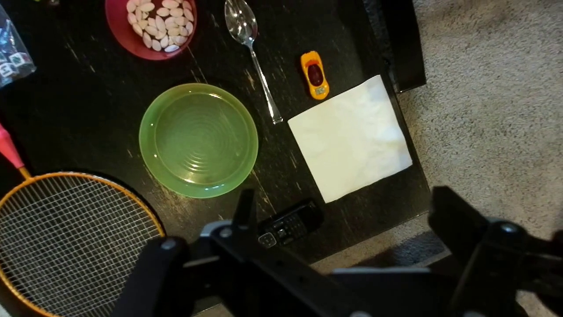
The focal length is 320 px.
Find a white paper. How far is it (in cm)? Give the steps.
Location: (350, 138)
Endpoints: (305, 161), (397, 119)
Size in pixels = √((397 − 305)² + (161 − 119)²) = 101 px
True size ≈ 16.7 cm
Distance from the camera = focal length × true size ÷ size in pixels = 320 × 16.7 ÷ 101 = 52.9 cm
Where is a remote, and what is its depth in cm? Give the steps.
Location: (292, 224)
Endpoints: (282, 210), (297, 239)
Size in pixels = √((297 − 282)² + (239 − 210)²) = 33 px
True size ≈ 5.9 cm
Distance from the camera = focal length × true size ÷ size in pixels = 320 × 5.9 ÷ 33 = 57.2 cm
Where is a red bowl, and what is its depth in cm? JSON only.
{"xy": [123, 38], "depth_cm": 47.8}
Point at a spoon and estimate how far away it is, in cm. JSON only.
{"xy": [262, 82], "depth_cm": 50.6}
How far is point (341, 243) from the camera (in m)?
0.592
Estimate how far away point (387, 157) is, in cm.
55.0
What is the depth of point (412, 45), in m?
0.756
